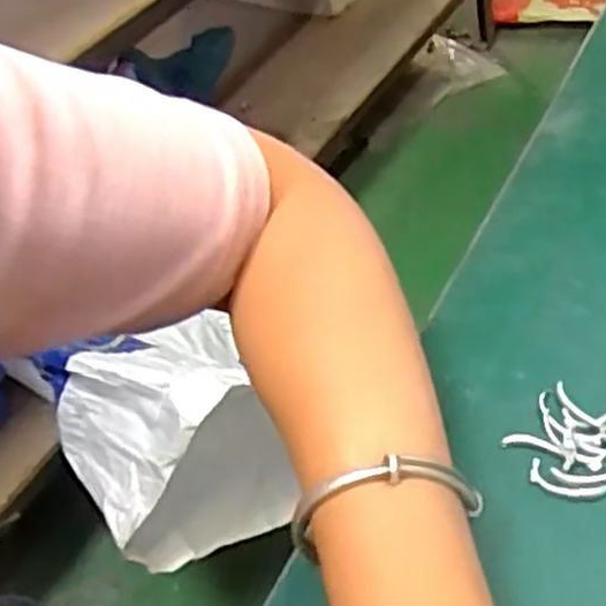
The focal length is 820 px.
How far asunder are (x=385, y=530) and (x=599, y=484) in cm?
11.0

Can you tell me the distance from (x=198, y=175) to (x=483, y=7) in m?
1.576

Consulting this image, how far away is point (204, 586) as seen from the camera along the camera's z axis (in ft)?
3.730

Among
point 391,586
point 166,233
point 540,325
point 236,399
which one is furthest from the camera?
point 236,399

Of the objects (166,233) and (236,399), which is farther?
(236,399)

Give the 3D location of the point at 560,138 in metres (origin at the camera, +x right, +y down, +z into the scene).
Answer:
(0.146, -0.093, 0.444)

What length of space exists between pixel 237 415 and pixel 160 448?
189 millimetres

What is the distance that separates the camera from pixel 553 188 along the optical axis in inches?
16.76

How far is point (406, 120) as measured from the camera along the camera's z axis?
1.646 metres

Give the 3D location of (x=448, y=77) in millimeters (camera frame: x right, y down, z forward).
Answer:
(310, -480, 1683)

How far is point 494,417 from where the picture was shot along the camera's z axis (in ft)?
1.133

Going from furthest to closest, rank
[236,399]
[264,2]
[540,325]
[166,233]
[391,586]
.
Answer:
[264,2] > [236,399] > [540,325] > [166,233] > [391,586]

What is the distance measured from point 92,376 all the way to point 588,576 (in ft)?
1.996

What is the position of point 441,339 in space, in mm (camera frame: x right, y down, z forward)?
(64, 16, 376)

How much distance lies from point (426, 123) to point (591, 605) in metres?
1.419

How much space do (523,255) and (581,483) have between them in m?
0.125

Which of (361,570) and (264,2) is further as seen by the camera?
(264,2)

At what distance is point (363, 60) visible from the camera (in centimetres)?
153.7

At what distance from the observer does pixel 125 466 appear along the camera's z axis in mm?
833

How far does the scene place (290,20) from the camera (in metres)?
1.660

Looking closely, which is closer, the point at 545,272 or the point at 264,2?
the point at 545,272

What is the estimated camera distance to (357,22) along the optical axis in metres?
1.572

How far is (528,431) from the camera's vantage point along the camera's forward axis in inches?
13.35
